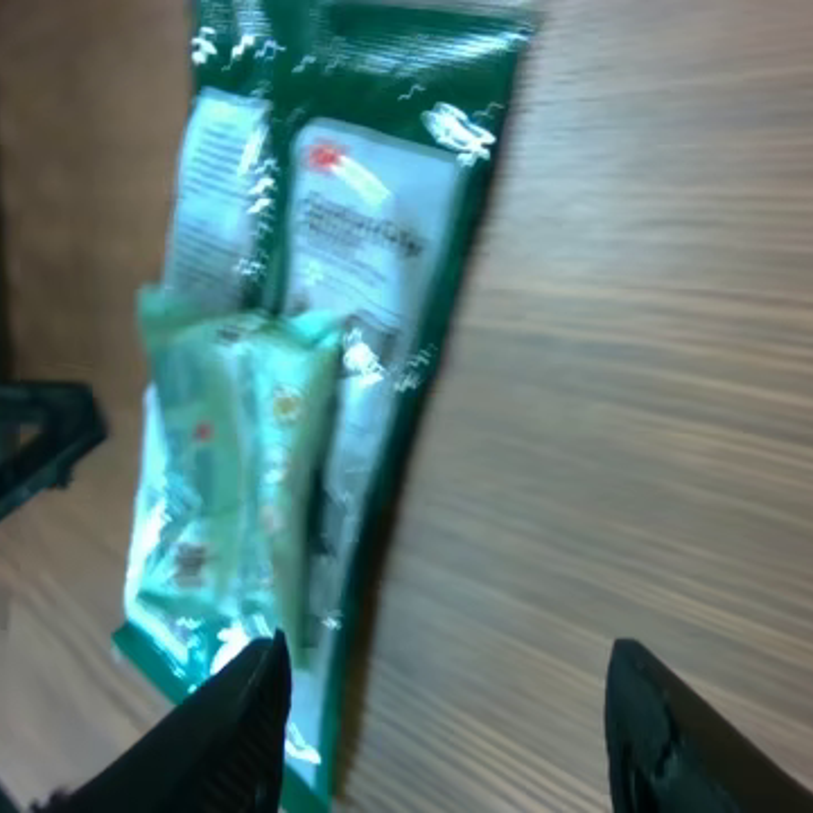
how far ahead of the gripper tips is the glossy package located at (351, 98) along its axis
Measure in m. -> About 0.171 meters.
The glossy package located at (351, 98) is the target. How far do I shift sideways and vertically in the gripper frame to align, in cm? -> In gripper coordinates, pointing the fingers straight at the glossy package located at (351, 98) calls for a shift of 3.0 centimeters left and 6.4 centimeters up.
